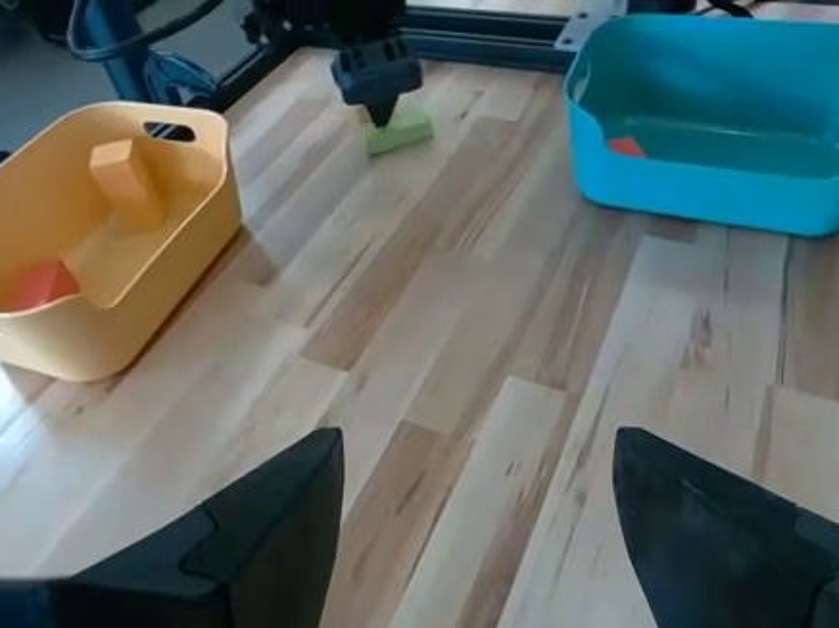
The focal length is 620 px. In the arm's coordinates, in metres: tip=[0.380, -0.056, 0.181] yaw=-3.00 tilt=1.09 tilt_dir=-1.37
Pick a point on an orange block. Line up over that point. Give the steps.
Orange block: at (47, 281)
Going straight down, the gripper lands: below the picture
Error right in the picture ≈ -0.282 m
Error up in the picture ≈ 0.250 m
Picture right, in the arm's axes = (cos(yaw), sin(yaw)) = (cos(-3.00), sin(-3.00)) = (-0.990, -0.141)
Picture up, in the arm's axes = (-sin(yaw), cos(yaw)) = (0.141, -0.990)
Move = error right × picture right + error up × picture up = -0.282 × (-0.990, -0.141) + 0.250 × (0.141, -0.990) = (0.314, -0.208) m
Goal = tip + move = (0.380, -0.056) + (0.314, -0.208) = (0.694, -0.264) m
Distance to move = √(0.314² + (-0.208)²) = 0.377 m
Lined up before moving (within 0.02 m)? 0.377 ≥ 0.02, so no
